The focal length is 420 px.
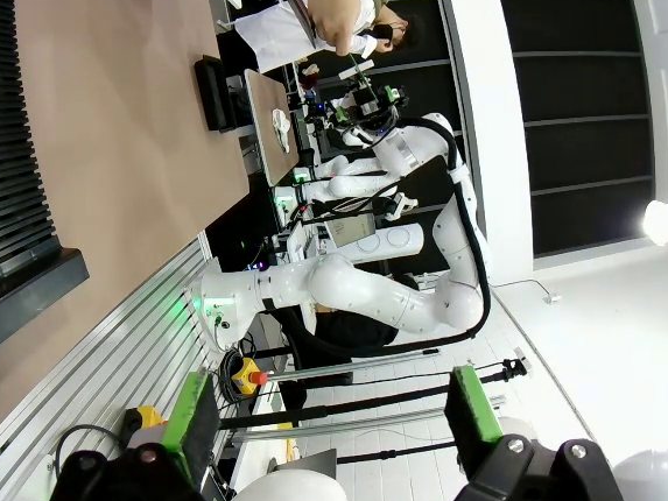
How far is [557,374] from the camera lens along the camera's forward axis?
10.601 feet

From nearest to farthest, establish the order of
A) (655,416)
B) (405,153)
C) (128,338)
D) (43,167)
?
(43,167) → (128,338) → (405,153) → (655,416)

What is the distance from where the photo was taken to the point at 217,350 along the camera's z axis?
1.041 meters

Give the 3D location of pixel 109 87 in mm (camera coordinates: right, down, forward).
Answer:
(-311, -227, 498)

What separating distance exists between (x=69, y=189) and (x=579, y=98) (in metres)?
5.572

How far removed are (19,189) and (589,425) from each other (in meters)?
3.446

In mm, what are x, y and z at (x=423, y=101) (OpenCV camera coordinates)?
(1050, -1746, 4679)

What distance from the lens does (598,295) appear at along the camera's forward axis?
4.154 meters

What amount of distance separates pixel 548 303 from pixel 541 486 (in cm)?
484.3

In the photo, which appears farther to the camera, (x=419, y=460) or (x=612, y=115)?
(x=612, y=115)

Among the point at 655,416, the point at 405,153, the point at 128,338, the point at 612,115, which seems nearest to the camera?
the point at 128,338

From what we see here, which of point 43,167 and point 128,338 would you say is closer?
point 43,167

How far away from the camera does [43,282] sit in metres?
0.288

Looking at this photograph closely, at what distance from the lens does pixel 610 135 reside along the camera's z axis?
14.990 ft

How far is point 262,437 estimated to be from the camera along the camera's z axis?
1.019 meters

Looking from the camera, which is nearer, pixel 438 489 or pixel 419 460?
pixel 438 489

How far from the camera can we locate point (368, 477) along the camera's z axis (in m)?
2.741

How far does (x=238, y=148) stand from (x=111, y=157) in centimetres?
63.7

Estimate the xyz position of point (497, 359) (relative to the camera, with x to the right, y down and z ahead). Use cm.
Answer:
(155.6, 103.3, 373.0)

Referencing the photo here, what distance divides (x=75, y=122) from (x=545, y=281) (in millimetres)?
5277

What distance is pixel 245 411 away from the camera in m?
1.129

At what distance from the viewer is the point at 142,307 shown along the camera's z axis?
77.7cm

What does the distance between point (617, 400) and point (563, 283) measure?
2.121 metres
